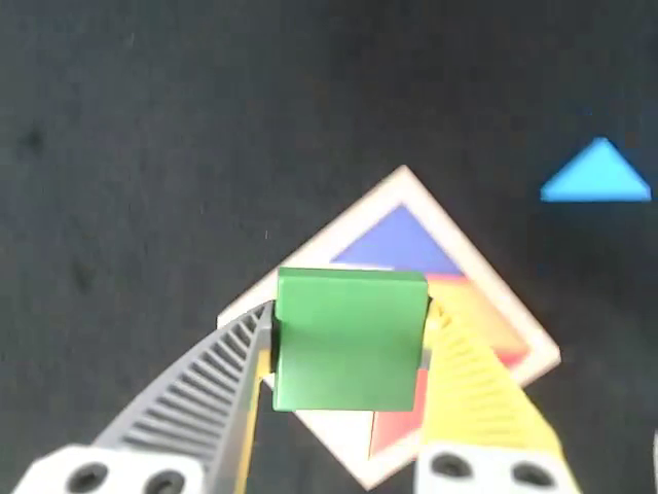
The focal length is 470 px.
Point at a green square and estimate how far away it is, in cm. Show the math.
Position in the image: (351, 352)
Edge pixels: (348, 409), (352, 269)
Size in the image = sqrt((352 - 348)^2 + (409 - 269)^2) = 140 px
True size ≈ 3.8 cm
Depth = focal length * true size / size in the image = 470 * 3.8 / 140 = 12.8 cm
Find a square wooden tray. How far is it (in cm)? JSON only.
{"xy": [402, 177], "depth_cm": 21.6}
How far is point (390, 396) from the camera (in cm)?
12.4
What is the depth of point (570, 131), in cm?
20.9
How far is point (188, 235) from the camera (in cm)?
23.0
